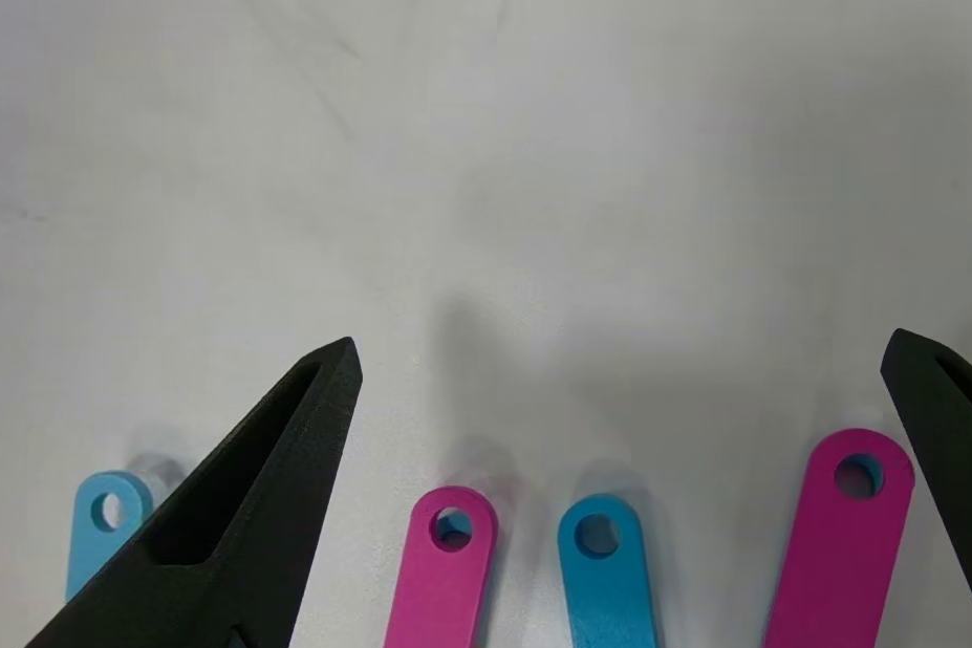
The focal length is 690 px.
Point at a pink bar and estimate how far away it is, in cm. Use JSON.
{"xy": [845, 527], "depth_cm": 13.6}
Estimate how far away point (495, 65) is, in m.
0.161
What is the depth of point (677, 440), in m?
0.150
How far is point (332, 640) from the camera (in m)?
0.164
